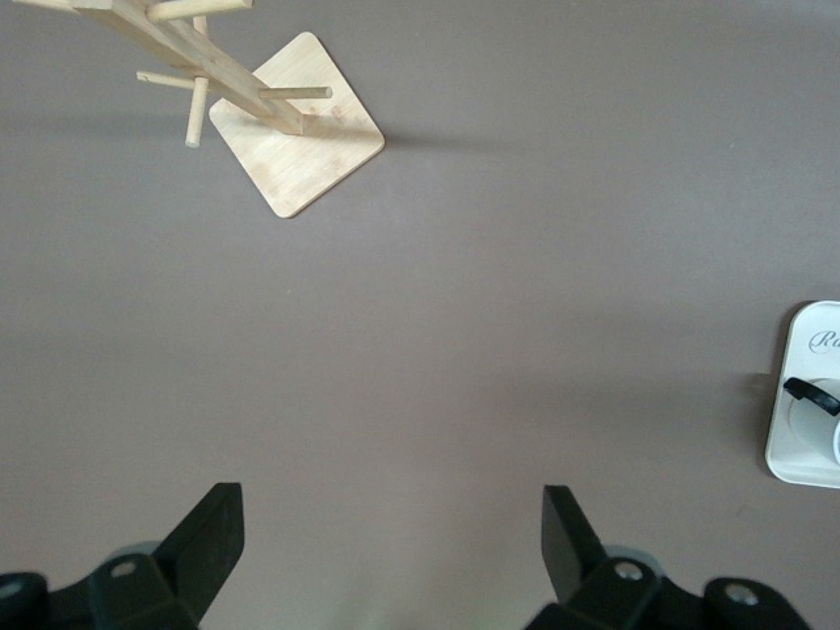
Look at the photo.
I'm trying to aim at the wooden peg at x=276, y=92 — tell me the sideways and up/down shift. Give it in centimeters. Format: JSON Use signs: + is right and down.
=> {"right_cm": -12.5, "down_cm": -24.3}
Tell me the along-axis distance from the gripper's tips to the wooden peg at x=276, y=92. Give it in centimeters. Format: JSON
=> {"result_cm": 32.0}
